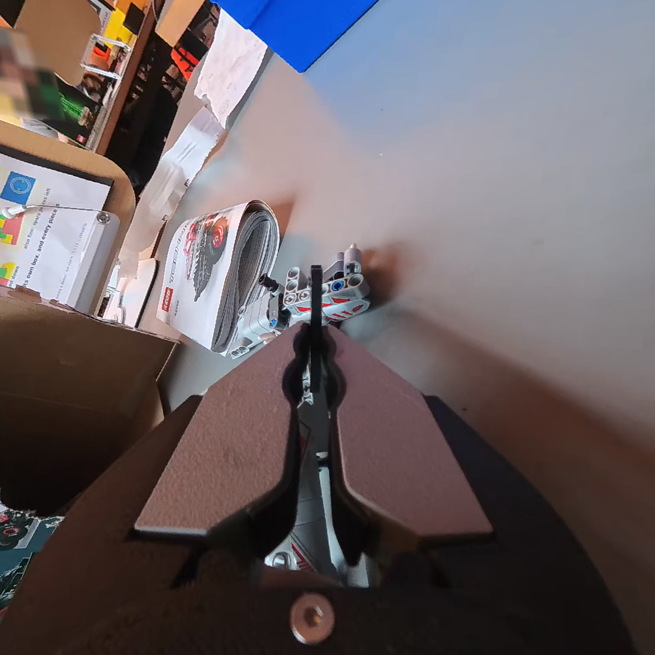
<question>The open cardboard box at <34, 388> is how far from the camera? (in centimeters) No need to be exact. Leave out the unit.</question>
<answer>29</answer>
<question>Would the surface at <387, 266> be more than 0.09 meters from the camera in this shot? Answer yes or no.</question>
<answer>yes</answer>
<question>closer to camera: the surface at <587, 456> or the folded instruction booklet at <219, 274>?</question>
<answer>surface at <587, 456></answer>
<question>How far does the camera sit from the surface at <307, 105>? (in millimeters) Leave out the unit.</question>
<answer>300</answer>
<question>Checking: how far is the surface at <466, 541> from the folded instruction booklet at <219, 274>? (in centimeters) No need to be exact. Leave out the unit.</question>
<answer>22</answer>
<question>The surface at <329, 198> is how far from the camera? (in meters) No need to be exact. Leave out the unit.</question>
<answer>0.23</answer>
